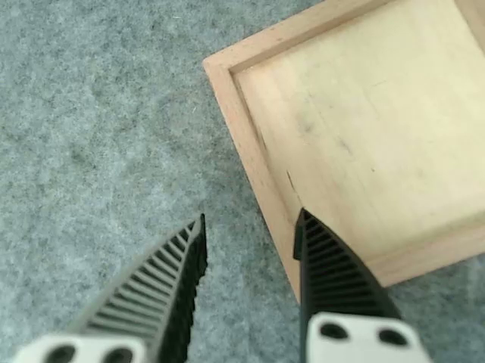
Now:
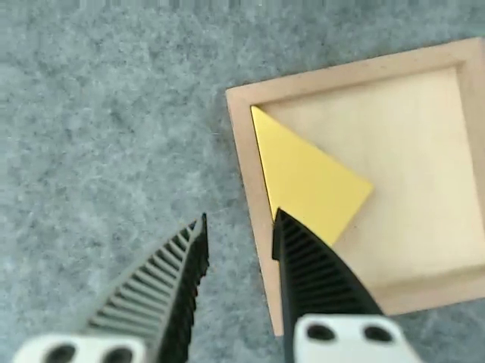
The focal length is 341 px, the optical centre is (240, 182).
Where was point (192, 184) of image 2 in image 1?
[160, 198]
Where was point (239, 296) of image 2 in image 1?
[239, 303]
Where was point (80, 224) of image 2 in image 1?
[67, 270]
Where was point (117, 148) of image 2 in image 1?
[85, 187]
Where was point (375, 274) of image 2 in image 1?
[381, 233]
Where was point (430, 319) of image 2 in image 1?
[472, 270]
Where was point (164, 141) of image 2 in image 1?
[125, 166]
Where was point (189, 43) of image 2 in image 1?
[126, 72]
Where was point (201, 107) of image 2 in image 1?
[151, 123]
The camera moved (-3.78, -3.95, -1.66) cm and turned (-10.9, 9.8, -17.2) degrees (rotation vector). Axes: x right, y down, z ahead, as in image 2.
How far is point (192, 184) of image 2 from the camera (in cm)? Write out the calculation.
In image 1: (160, 198)
Lens distortion: small
Corrected for the turn = (160, 198) rotated by (10.9, -9.8, 17.2) degrees = (103, 97)
Disparity in x = 103 - 192 = -89 px
Pixels from centre = 103 - 240 = -137 px
Depth = (focal length * move right - pixels from centre * move ahead) / disparity = (341 * (-3.78) - (-137) * (-1.66)) / (-89) = (-1288.98 - 227.42) / (-89) = -1516.4 / (-89) = 17.0 cm
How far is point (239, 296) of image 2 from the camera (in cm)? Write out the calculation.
In image 1: (239, 303)
Lens distortion: small
Corrected for the turn = (239, 303) rotated by (10.9, -9.8, 17.2) degrees = (157, 222)
Disparity in x = 157 - 239 = -82 px
Pixels from centre = 157 - 240 = -83 px
Depth = (focal length * move right - pixels from centre * move ahead) / disparity = (341 * (-3.78) - (-83) * (-1.66)) / (-82) = (-1288.98 - 137.78) / (-82) = -1426.76 / (-82) = 17.4 cm
